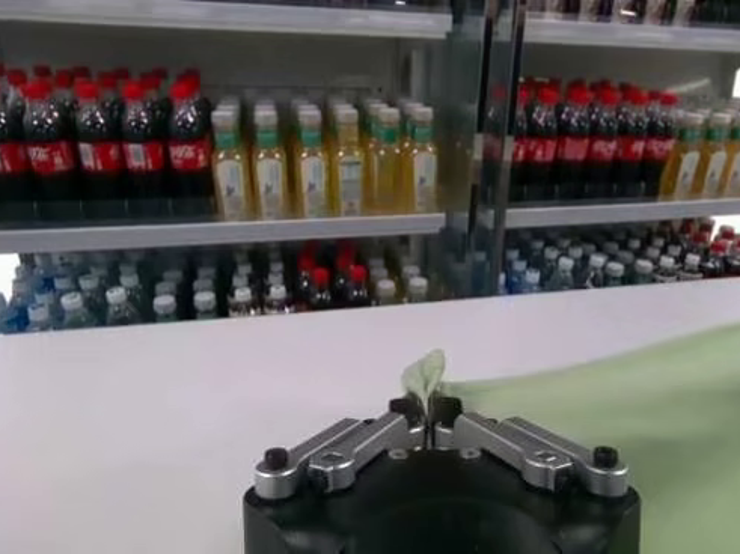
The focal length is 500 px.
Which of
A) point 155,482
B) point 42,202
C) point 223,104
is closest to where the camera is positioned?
point 155,482

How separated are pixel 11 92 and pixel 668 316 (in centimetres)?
99.6

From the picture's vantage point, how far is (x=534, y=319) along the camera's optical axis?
432 mm

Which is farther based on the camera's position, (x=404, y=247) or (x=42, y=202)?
(x=404, y=247)

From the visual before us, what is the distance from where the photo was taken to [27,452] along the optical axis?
28.7 cm

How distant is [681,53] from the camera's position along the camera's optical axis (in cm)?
134.6

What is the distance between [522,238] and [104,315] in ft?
3.116

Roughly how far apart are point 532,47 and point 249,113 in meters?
0.748

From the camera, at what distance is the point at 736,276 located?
1.185 meters

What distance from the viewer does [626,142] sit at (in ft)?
3.391

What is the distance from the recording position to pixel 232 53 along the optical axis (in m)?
1.123

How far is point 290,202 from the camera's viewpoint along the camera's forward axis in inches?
37.33

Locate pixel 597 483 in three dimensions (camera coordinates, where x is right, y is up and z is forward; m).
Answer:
(0.073, -0.067, 0.155)

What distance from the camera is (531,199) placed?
104.5 cm

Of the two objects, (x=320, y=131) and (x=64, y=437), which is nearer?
(x=64, y=437)

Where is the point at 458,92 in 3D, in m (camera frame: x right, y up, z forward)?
(0.162, 0.333, 0.894)

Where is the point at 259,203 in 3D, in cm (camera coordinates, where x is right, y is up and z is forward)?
(-20.3, 13.5, 93.6)

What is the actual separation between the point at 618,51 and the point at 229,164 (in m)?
1.075

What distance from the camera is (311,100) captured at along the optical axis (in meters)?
1.028

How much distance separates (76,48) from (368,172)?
0.678 metres

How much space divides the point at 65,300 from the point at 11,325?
0.122 metres

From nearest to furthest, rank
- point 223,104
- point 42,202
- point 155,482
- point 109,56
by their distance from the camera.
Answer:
point 155,482 → point 42,202 → point 223,104 → point 109,56
